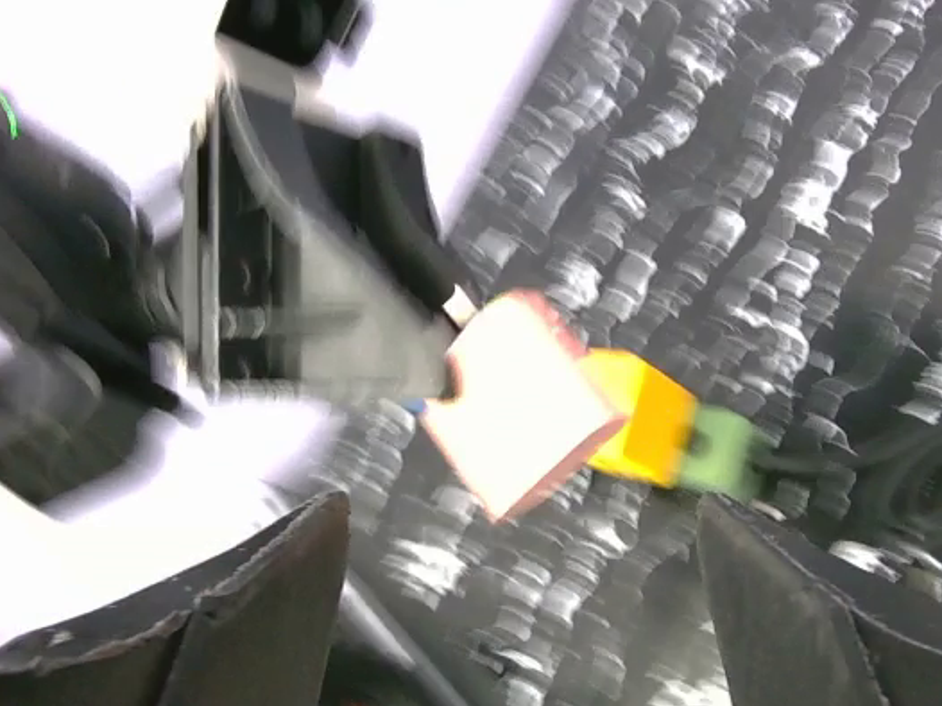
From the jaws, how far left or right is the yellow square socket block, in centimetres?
Right 7.0 centimeters
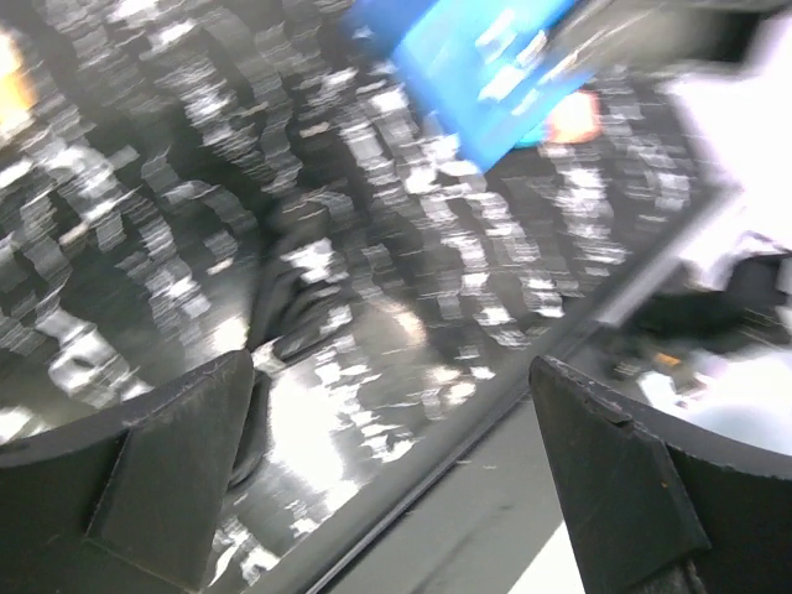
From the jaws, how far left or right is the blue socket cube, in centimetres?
Right 2.6 centimeters
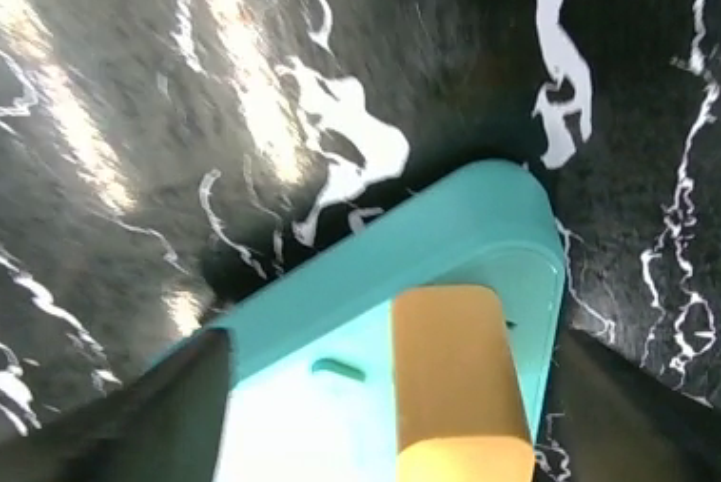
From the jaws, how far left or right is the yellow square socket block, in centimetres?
Right 1.3 centimeters
